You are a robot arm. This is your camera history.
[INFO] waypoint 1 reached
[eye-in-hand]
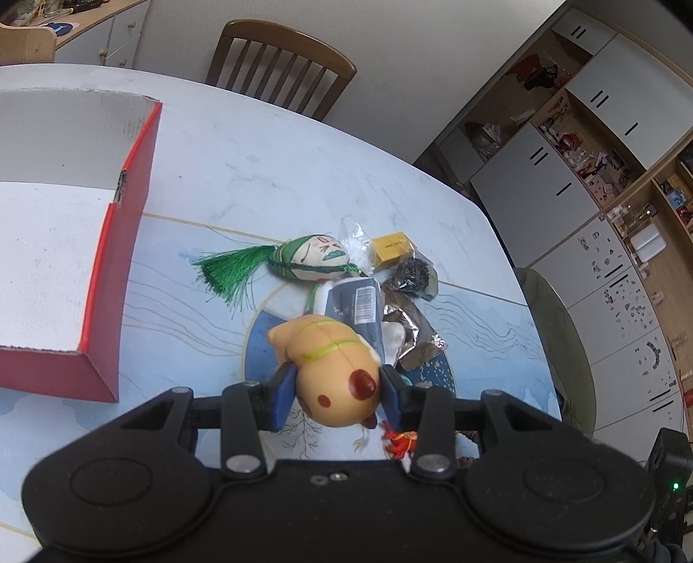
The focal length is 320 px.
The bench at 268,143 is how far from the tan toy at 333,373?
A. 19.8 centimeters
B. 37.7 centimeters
B
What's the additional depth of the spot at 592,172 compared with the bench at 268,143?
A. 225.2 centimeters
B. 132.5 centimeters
B
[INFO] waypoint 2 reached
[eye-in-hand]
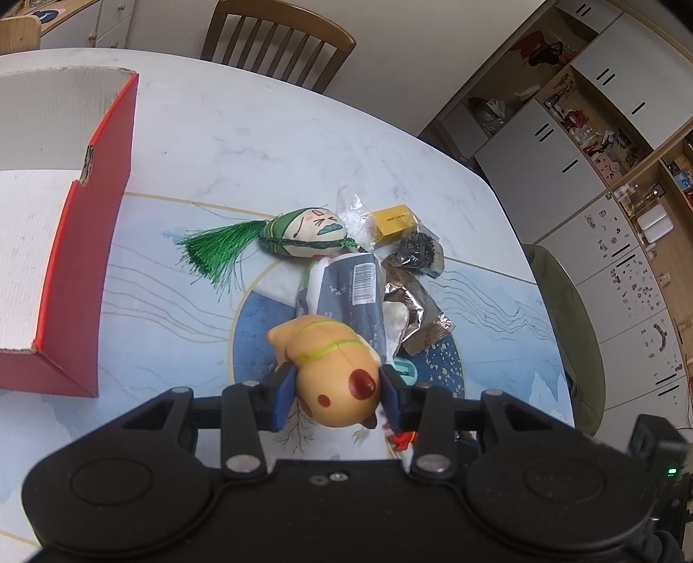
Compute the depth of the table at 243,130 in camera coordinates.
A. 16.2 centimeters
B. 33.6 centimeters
B
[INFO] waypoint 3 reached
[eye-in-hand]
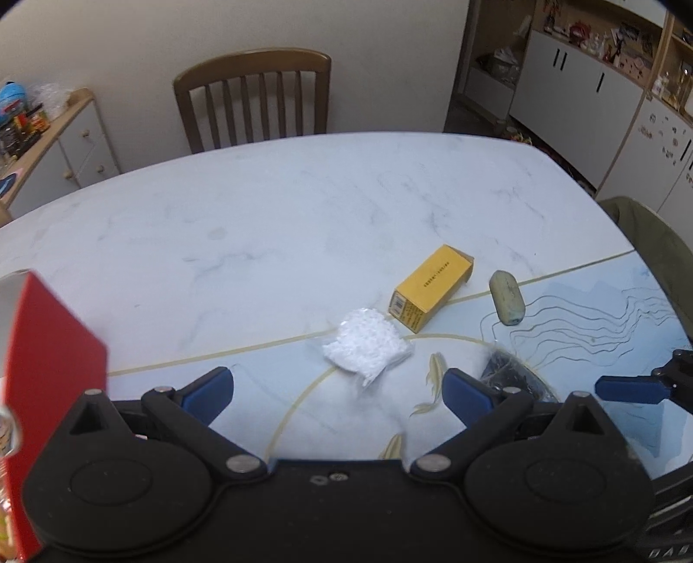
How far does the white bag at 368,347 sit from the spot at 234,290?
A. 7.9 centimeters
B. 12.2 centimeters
B
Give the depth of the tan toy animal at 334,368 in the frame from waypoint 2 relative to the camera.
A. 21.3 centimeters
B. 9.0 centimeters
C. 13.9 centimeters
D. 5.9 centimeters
C
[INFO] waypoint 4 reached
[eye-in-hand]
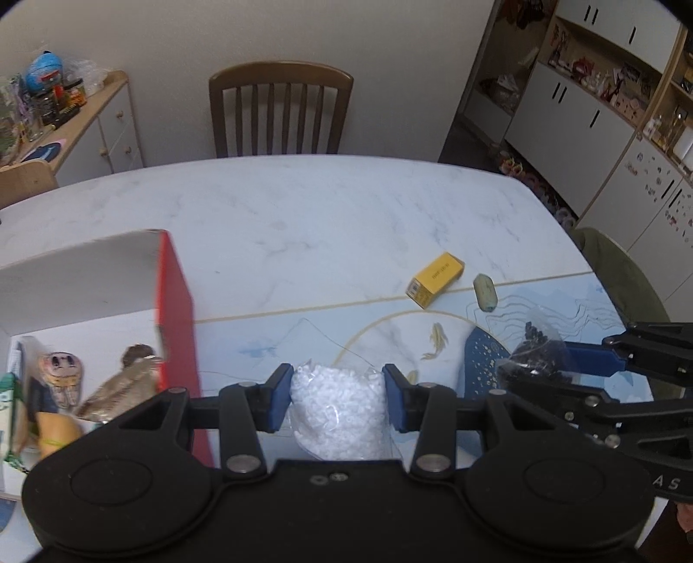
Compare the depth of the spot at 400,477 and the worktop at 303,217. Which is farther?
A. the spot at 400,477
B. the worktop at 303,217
B
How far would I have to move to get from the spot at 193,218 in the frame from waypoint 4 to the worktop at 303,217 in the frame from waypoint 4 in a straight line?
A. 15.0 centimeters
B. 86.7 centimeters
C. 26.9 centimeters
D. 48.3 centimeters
A
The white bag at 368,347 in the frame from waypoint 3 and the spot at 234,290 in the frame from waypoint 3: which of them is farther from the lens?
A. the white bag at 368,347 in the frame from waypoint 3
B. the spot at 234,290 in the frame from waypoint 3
B
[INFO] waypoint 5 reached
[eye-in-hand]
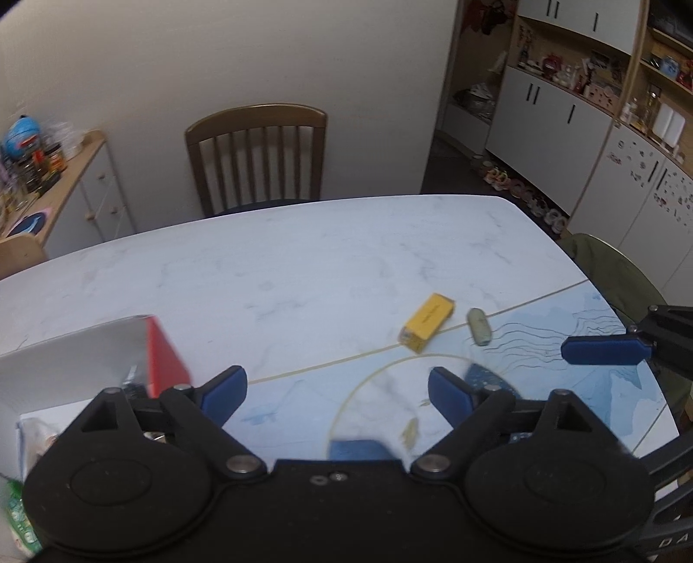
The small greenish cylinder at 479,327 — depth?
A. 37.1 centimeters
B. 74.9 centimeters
A
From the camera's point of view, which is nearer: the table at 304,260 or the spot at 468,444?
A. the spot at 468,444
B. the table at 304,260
A
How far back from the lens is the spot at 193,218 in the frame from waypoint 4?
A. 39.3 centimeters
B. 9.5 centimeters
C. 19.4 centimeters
A
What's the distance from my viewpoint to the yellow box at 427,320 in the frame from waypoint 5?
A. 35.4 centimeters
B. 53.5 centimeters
A
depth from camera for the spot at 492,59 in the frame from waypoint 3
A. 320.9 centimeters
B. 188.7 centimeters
B
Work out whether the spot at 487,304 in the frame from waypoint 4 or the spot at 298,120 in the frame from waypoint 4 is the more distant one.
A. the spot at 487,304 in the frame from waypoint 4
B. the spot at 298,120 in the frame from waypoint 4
B
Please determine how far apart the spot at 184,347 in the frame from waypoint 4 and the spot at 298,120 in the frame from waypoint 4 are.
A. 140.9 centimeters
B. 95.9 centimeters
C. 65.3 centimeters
B
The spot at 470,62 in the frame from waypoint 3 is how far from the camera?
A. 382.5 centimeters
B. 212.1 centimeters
B
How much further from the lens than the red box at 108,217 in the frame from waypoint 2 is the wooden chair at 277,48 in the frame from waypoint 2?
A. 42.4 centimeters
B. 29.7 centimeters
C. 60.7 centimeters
C
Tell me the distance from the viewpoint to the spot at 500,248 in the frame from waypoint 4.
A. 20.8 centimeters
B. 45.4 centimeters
B
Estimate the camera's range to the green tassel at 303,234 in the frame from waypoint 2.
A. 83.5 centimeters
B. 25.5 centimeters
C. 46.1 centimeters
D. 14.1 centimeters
B
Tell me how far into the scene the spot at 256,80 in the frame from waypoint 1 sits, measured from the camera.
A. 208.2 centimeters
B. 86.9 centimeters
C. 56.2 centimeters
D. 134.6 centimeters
B
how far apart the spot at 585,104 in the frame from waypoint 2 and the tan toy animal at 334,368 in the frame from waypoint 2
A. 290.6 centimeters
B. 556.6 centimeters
A
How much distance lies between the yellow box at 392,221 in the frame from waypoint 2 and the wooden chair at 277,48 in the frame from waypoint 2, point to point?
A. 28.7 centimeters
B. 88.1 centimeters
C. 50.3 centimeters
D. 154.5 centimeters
B
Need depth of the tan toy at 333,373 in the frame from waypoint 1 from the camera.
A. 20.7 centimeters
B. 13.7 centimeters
B
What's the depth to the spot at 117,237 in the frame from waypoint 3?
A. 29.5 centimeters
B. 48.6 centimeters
A
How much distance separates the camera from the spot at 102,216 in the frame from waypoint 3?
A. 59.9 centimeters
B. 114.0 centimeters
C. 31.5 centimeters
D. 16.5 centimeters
C
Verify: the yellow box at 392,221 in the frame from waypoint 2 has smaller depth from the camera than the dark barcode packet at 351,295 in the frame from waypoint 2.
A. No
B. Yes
A
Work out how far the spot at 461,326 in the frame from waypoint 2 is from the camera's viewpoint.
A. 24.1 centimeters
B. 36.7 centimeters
B
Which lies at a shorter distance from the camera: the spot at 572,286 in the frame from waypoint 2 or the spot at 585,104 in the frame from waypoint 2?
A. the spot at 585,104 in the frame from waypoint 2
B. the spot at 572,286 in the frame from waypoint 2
B
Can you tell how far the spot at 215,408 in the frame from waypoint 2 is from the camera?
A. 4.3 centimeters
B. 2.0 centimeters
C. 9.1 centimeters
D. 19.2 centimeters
C
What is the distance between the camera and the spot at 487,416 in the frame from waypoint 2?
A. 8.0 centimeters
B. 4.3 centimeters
A
